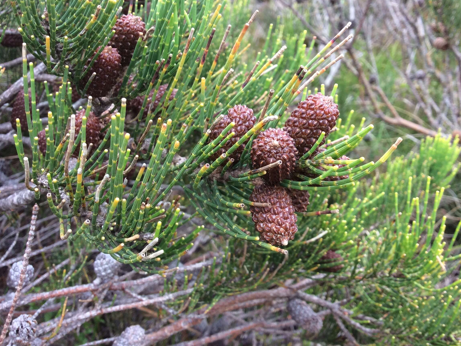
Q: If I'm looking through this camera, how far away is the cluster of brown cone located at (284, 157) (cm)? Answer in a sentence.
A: Relative to the camera, the cluster of brown cone located at (284, 157) sits at a depth of 16.5 centimeters.
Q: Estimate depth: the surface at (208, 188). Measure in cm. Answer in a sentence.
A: In camera coordinates, the surface at (208, 188) has a depth of 19.2 centimeters.
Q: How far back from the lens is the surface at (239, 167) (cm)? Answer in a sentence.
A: The surface at (239, 167) lies at roughly 18.7 centimeters from the camera.
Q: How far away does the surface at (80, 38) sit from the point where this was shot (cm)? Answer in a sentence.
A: The depth of the surface at (80, 38) is 18.1 centimeters.
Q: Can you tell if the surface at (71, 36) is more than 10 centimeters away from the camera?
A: yes
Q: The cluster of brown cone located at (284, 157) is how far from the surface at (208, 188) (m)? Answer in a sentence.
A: The distance of the surface at (208, 188) from the cluster of brown cone located at (284, 157) is about 0.046 meters.
